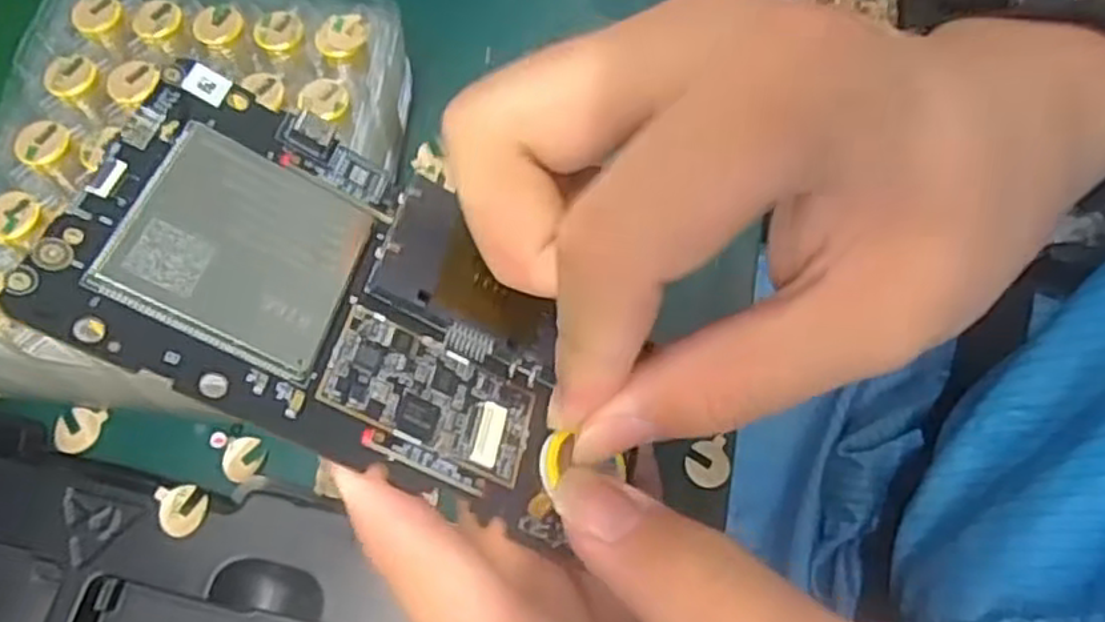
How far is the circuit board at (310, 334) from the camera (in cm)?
17.4
